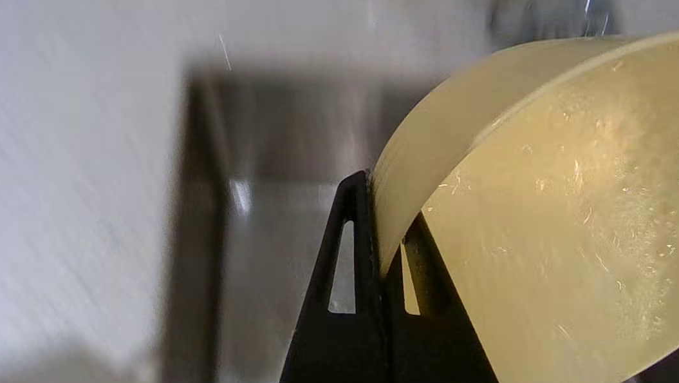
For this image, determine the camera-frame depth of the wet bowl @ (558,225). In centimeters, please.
16.2 cm

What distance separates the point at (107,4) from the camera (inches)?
11.7 in

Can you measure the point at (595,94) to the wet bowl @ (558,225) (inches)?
2.0 in

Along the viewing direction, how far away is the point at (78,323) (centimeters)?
22.2 cm

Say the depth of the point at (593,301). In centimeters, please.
15.7 cm

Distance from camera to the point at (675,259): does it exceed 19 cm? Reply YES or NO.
NO

